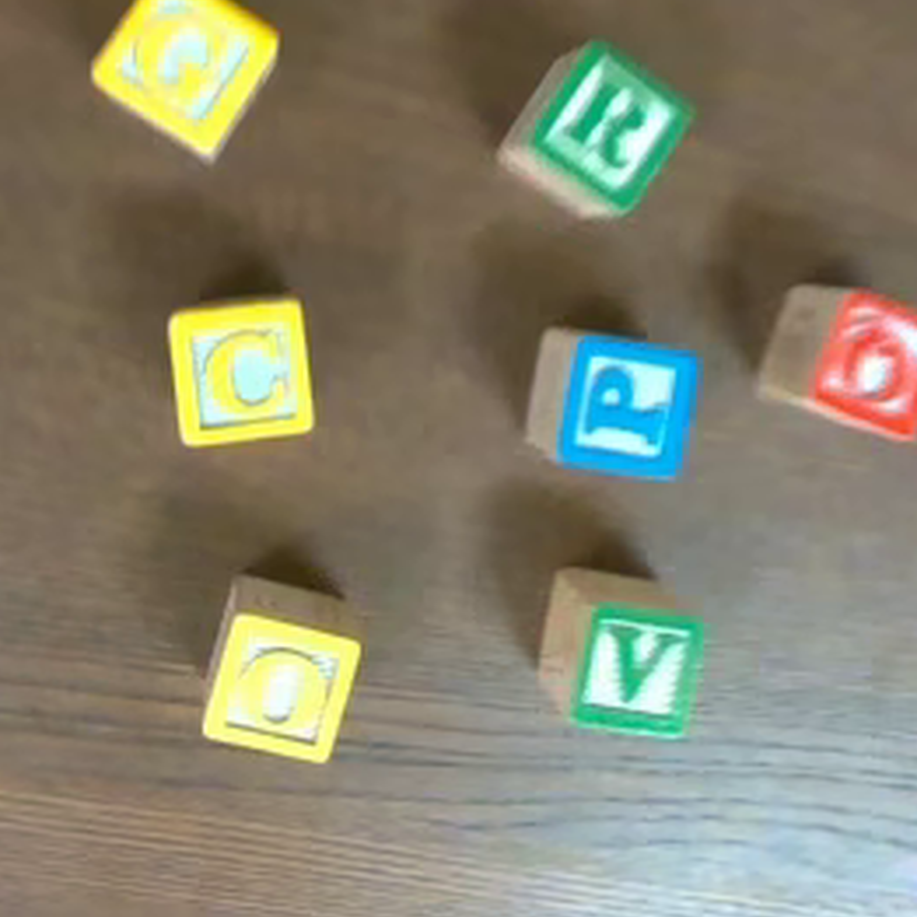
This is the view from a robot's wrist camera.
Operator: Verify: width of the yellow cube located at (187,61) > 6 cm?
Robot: no
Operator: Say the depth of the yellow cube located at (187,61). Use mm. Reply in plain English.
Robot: The yellow cube located at (187,61) appears at a camera distance of 252 mm.
